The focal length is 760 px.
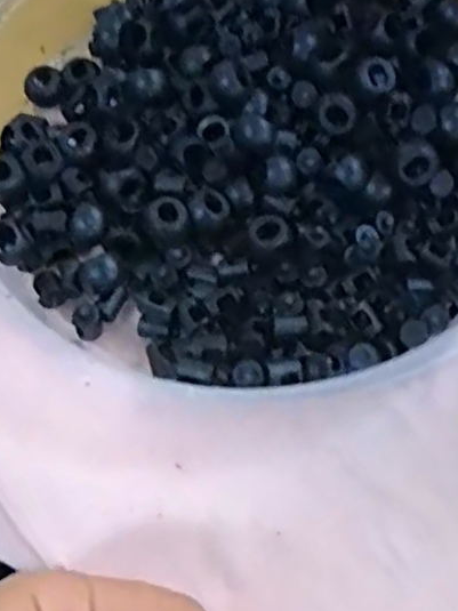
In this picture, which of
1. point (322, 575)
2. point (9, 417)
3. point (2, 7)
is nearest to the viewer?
point (322, 575)

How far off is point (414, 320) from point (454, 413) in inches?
1.42

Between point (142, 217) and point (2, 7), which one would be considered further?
point (2, 7)

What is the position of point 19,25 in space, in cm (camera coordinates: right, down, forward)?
(-8.8, -11.8, 31.9)

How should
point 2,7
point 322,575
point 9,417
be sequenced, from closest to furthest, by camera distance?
point 322,575 → point 9,417 → point 2,7

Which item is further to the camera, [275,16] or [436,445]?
[275,16]

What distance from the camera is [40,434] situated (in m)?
0.275

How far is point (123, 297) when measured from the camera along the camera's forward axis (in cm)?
28.5

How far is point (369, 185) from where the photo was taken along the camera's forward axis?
285 millimetres

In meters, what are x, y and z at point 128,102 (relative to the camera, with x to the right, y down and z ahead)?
(-0.041, -0.084, 0.310)

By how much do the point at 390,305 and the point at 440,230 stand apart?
0.132 ft

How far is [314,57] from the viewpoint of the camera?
289mm

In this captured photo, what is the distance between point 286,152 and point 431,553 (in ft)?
0.496

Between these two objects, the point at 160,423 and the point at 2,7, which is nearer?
the point at 160,423

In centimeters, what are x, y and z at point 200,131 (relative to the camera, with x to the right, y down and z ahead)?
(-1.1, -6.8, 29.7)

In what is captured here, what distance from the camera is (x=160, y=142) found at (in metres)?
0.302

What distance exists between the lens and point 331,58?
287mm

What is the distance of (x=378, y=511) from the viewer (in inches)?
10.02

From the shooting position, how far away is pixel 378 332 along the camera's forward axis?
262mm

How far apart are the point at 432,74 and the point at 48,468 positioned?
7.99 inches

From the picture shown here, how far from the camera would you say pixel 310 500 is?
256 millimetres

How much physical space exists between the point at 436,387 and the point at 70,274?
0.141 m
